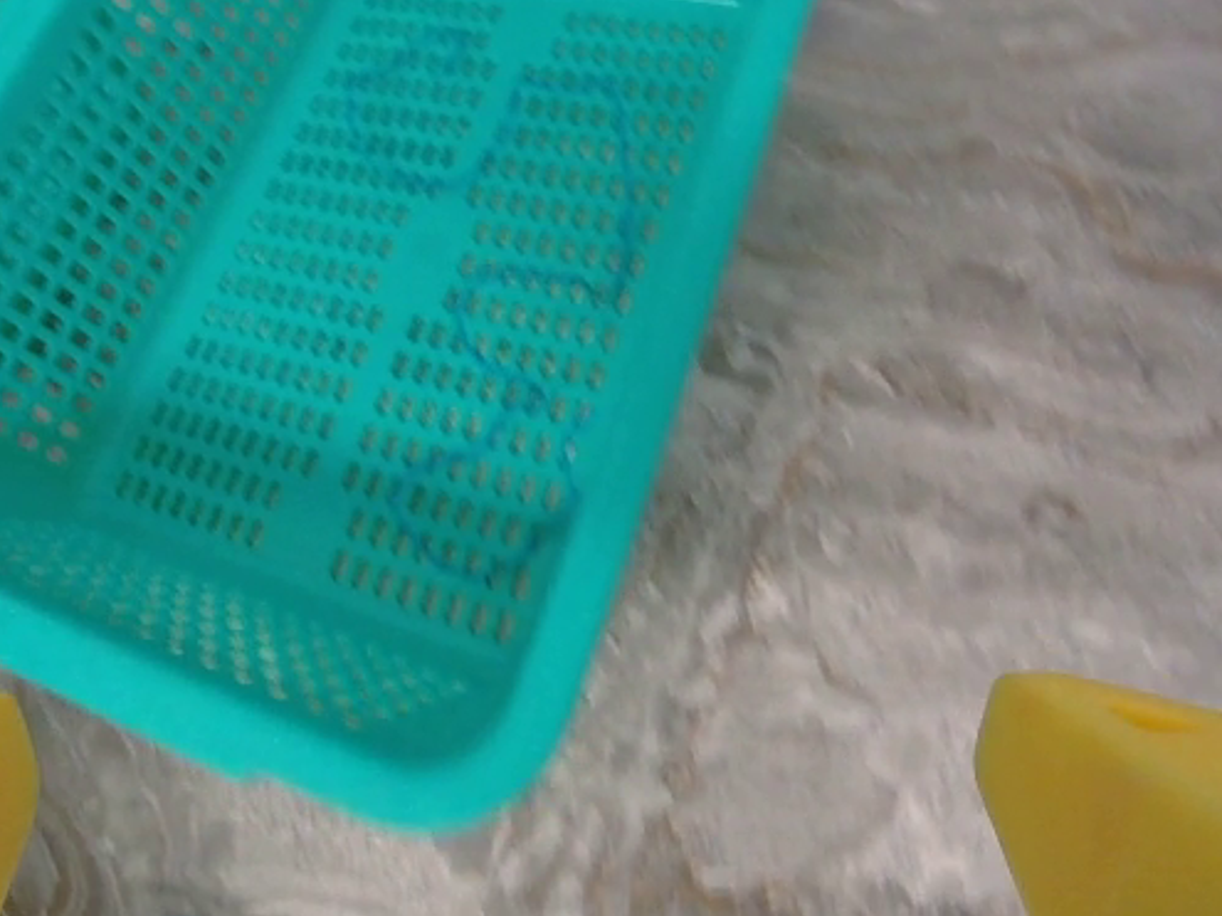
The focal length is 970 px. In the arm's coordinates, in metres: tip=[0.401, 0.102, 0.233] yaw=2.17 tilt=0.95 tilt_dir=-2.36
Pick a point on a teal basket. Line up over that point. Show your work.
Teal basket: pixel (240, 393)
Going straight down, the gripper lands at: (692, 818)
Error right in the image ~ -0.155 m
Error up in the image ~ 0.153 m
Image right, in the arm's axes = (cos(yaw), sin(yaw)) = (cos(2.17), sin(2.17)) = (-0.564, 0.826)
Image up, in the arm's axes = (-sin(yaw), cos(yaw)) = (-0.826, -0.564)
Move = error right * image right + error up * image up = -0.155 * (-0.564, 0.826) + 0.153 * (-0.826, -0.564) = (-0.039, -0.214) m
Goal = tip + move = (0.401, 0.102) + (-0.039, -0.214) = (0.362, -0.112) m
Distance to move = sqrt((-0.039)**2 + (-0.214)**2) = 0.218 m
Lined up to begin with (within 0.02 m)? 0.218 >= 0.02, so no
